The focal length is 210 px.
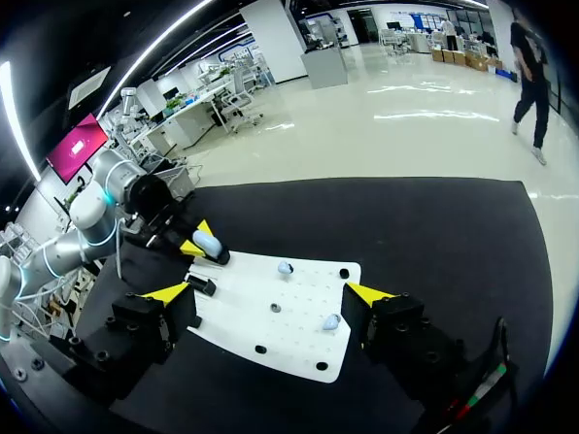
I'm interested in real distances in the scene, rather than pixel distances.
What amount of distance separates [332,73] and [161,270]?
4052mm

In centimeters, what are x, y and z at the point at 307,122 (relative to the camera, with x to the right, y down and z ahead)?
(24.6, -121.7, 246.3)

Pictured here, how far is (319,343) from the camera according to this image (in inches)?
8.28

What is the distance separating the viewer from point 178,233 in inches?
12.71

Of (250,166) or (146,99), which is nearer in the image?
(250,166)

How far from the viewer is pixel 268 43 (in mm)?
3795

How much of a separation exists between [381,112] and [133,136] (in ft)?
17.32

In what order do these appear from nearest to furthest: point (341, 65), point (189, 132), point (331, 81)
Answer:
point (341, 65)
point (331, 81)
point (189, 132)

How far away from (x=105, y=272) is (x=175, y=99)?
474.0cm

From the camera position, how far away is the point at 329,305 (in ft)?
0.78

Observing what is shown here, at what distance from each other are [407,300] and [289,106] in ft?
11.87

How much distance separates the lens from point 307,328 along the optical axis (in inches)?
8.95

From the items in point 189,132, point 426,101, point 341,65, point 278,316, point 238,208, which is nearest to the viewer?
point 278,316

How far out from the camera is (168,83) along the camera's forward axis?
473.2 cm

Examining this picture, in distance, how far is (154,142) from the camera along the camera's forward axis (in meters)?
3.65

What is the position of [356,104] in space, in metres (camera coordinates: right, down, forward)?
(0.946, -1.551, 2.440)

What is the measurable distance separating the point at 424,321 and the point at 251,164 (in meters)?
2.27

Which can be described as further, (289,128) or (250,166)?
(289,128)

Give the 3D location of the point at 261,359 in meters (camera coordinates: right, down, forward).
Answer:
(-0.032, 0.182, 0.214)

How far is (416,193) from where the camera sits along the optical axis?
0.31 metres

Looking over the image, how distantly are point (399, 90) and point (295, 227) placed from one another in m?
3.33

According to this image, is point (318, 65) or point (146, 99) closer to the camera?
point (318, 65)

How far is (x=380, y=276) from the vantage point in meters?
0.25
